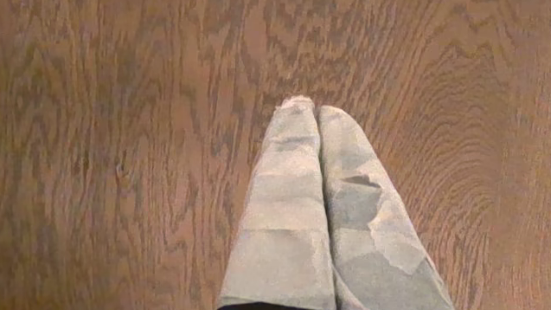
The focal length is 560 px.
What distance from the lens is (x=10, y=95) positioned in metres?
0.56

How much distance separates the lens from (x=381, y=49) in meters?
0.58

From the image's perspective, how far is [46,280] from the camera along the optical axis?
55.9cm

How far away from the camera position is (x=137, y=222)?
56.4 centimetres

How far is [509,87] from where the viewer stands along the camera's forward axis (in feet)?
1.92

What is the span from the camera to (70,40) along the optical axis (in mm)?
558

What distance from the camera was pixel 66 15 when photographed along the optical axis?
1.831 ft

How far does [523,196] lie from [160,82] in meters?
0.40

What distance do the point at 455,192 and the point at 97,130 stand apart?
1.224 feet

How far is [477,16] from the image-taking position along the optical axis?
0.58m

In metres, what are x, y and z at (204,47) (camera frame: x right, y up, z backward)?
(-0.073, 0.109, -0.566)

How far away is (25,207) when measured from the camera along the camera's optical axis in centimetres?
55.7

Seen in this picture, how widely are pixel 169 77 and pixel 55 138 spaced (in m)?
0.13

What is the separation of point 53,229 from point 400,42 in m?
0.40

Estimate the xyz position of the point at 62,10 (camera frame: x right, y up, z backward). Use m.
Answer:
(-0.216, 0.146, -0.558)

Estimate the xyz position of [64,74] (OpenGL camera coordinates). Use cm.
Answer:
(-21.4, 8.2, -55.8)

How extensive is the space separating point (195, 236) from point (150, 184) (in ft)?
0.23

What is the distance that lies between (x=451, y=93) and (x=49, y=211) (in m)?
0.43
